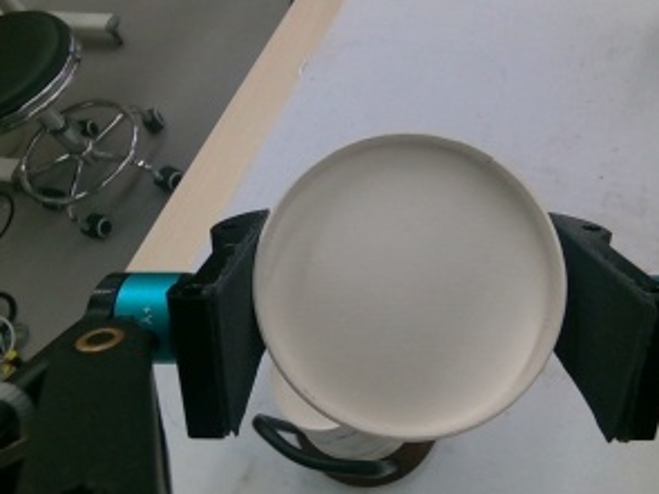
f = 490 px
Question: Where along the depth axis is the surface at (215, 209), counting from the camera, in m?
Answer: 0.476m

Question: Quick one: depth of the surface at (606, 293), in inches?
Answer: 2.9in

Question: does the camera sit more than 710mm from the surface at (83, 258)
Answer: Yes

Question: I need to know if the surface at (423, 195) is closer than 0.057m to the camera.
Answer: No

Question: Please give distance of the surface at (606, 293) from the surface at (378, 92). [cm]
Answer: 43.1cm

